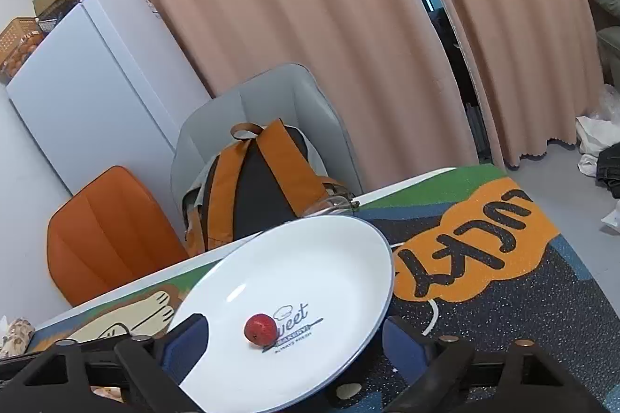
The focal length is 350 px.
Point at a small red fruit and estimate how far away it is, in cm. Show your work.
Position in the image: (261, 329)
Edge pixels: (246, 322), (277, 337)
Apparent size = √((277 − 246)² + (337 − 322)²) = 34 px
Real size ≈ 2.8 cm
Distance from the camera = focal length × real size / apparent size = 350 × 2.8 / 34 = 28.8 cm
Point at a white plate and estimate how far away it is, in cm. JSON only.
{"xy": [321, 274], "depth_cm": 30.9}
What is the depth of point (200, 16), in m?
1.19
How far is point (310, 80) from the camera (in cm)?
68.5
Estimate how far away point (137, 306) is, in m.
0.47
